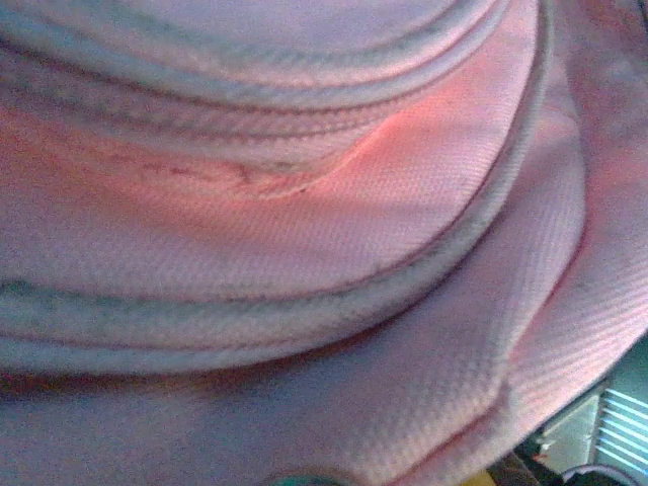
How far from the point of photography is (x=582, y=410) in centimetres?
61.1

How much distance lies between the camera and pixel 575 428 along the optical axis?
61.0 centimetres

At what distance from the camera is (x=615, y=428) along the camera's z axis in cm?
63.8
